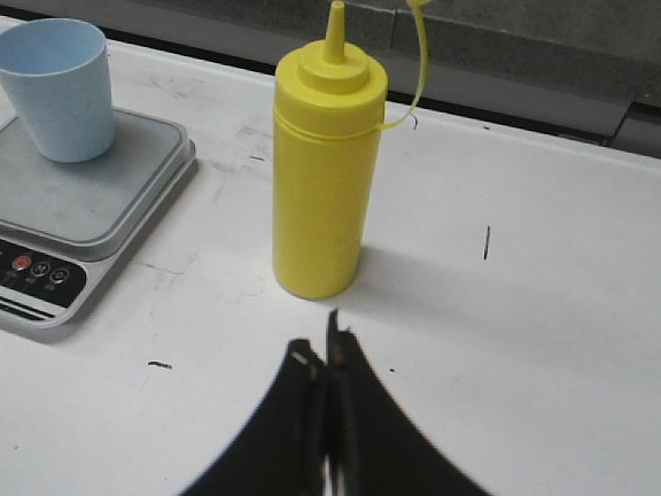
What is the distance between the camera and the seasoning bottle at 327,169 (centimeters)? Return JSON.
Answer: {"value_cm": 31.0}
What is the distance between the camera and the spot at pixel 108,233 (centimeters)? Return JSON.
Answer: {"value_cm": 37.9}
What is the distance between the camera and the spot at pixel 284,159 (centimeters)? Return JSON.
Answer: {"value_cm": 31.8}
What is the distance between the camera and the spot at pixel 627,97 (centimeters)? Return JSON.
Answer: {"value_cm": 50.6}
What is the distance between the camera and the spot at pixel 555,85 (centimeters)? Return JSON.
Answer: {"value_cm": 52.3}
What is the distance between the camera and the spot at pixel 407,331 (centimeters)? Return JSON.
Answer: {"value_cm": 39.5}
